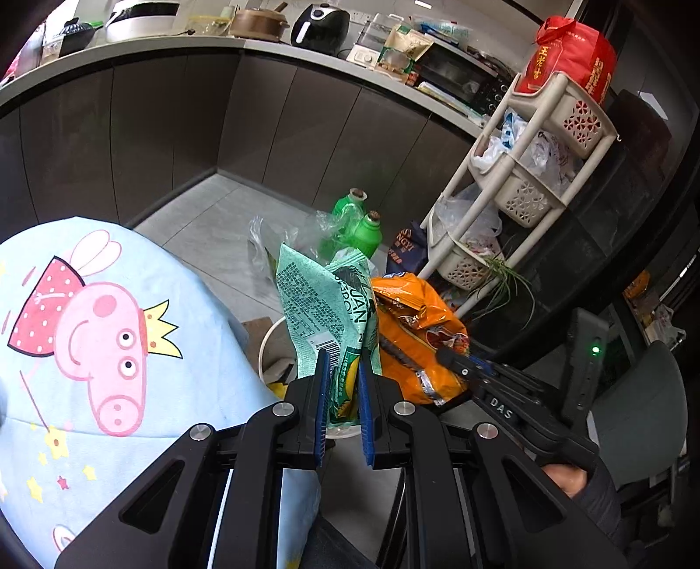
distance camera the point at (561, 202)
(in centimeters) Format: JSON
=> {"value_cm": 48.9}
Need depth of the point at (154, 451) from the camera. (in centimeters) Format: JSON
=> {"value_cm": 14.0}
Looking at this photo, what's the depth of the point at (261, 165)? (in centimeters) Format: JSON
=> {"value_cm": 122.7}
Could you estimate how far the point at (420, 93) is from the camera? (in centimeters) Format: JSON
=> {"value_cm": 79.9}
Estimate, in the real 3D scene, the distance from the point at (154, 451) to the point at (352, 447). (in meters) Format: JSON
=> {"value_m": 0.715}
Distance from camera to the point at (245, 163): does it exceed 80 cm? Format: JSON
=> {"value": true}
